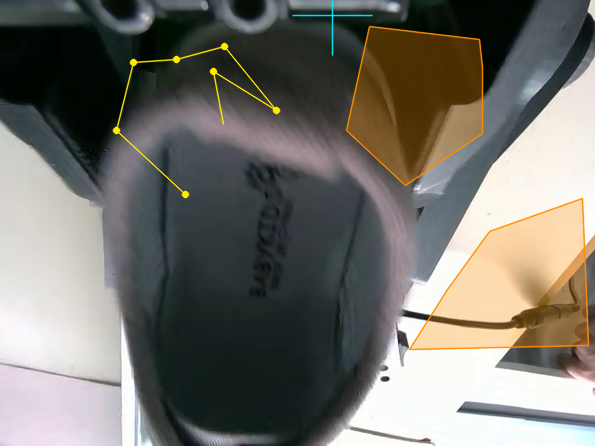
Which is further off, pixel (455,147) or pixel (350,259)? pixel (350,259)
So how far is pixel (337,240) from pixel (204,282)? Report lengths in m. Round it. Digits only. 0.04
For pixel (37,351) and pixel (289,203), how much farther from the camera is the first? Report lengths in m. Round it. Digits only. 0.17
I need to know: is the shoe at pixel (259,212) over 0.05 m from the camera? yes
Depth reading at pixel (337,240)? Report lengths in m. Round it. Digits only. 0.09
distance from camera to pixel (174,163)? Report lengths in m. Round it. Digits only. 0.07
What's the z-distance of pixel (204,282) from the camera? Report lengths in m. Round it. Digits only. 0.09
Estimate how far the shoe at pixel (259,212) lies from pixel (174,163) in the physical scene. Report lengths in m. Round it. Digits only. 0.02
